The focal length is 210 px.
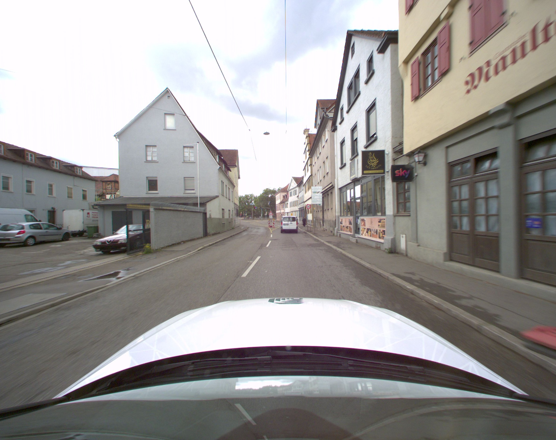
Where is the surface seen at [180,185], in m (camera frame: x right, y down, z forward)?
(-10.12, -3.57, 22.13)

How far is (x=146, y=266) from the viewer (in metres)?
7.66

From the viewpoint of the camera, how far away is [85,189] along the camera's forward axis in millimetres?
28214

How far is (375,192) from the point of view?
10.3 meters

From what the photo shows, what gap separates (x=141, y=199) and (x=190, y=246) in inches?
464

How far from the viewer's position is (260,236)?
1880 cm

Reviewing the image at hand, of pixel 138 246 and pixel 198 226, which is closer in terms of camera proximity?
pixel 138 246

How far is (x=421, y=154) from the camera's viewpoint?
6.27 metres

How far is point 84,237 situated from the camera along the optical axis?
1926cm

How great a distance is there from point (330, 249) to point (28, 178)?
94.8 ft

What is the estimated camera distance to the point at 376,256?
7.76 metres

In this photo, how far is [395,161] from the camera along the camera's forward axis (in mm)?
8046

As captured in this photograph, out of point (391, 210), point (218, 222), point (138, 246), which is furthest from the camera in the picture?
point (218, 222)

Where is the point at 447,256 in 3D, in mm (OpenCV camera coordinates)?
(4578, 971, 5609)

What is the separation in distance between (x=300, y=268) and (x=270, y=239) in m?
9.59

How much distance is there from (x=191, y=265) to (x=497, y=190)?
8690 millimetres

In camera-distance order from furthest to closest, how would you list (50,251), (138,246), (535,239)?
(50,251)
(138,246)
(535,239)

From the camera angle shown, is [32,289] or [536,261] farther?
[32,289]

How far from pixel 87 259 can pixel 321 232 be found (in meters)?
17.5

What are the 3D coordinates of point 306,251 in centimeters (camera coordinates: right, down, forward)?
(134, 147, 982)

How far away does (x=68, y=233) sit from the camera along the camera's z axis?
54.0 ft

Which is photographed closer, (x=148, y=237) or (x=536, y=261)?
(x=536, y=261)

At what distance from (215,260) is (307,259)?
11.8 feet
